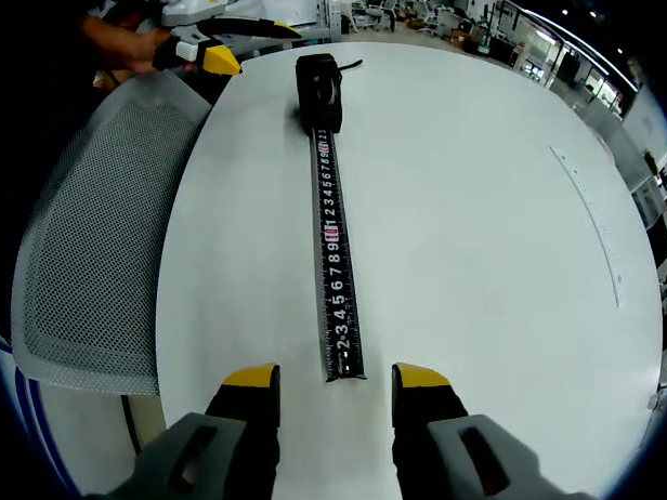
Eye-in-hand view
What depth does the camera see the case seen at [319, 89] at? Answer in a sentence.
It's about 19.0 centimetres away.
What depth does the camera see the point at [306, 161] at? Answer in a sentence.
It's about 21.9 centimetres away.
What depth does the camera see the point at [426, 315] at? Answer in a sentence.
It's about 15.3 centimetres away.
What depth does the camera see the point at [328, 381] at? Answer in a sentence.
It's about 13.5 centimetres away.
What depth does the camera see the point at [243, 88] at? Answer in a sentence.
It's about 32.2 centimetres away.
